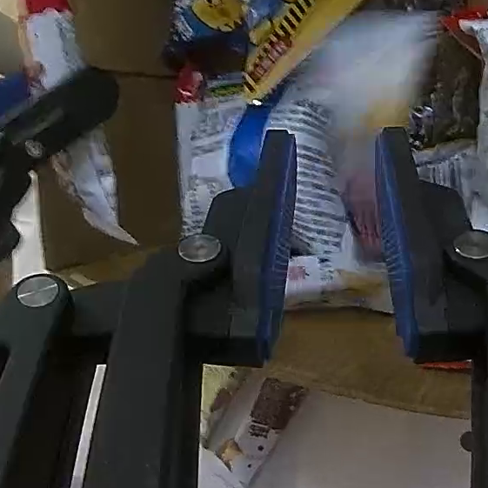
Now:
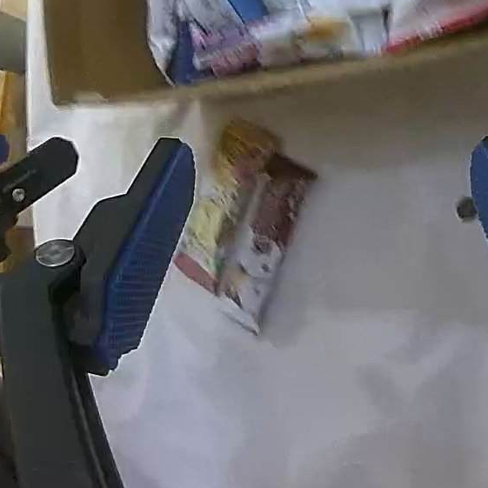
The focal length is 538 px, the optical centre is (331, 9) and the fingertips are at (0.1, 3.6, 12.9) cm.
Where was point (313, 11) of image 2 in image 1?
[347, 265]
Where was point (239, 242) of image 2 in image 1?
[234, 417]
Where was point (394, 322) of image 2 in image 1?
out of view
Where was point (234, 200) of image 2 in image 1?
[232, 377]
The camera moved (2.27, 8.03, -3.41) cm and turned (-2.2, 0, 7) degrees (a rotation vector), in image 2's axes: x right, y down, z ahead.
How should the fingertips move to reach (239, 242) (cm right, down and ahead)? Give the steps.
In image 1: (234, 417)
Lens distortion: too large to triangulate
Estimated depth ≈ 24.6 cm
Right of the camera ≈ -4.6 cm
Down from the camera ≈ 11.5 cm
From the fingertips = (right, down, depth) − fingertips = (-4.6, 11.5, 24.6) − (0.1, 3.6, 12.9) = (-4.7, 7.9, 11.7) cm
If I closed now, would that point be between the fingertips? no
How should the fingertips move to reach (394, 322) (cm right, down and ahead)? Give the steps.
In image 1: out of view, so can't triangulate
Estimated depth ≈ 19.6 cm
Right of the camera ≈ 2.6 cm
Down from the camera ≈ 13.1 cm
From the fingertips = (right, down, depth) − fingertips = (2.6, 13.1, 19.6) − (0.1, 3.6, 12.9) = (2.5, 9.5, 6.7) cm
If I closed now, would that point be between the fingertips? no
